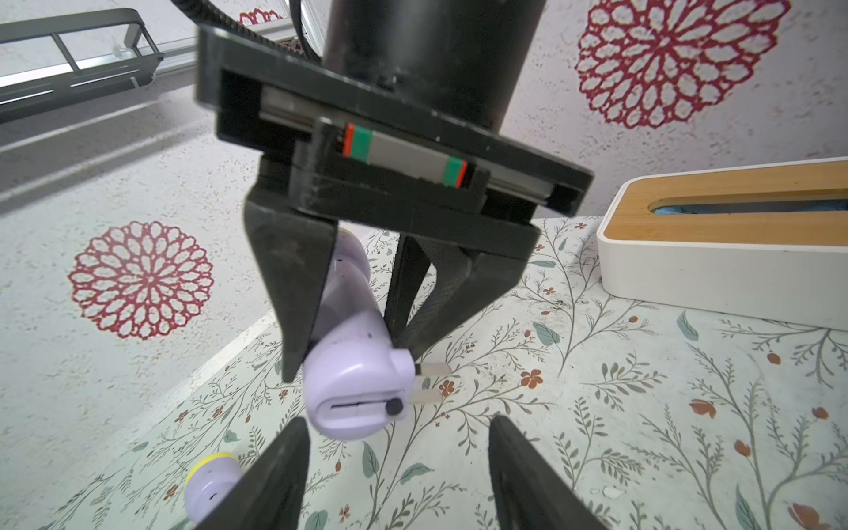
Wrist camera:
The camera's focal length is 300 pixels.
Check: the box @ x=689, y=270 lies to the left of the end effector?
A) No
B) Yes
A)

Along the viewing direction, how far away is the flashlight @ x=353, y=390?
A) 3.8 in
B) 5.9 in
A)

Quick one: lateral offset from the jaws to the flashlight @ x=353, y=390, in inches?
Left 0.6 in.

Which way in the onboard image, up or down, gets the tool pointing at the flashlight @ x=353, y=390?
A) up
B) down
A)

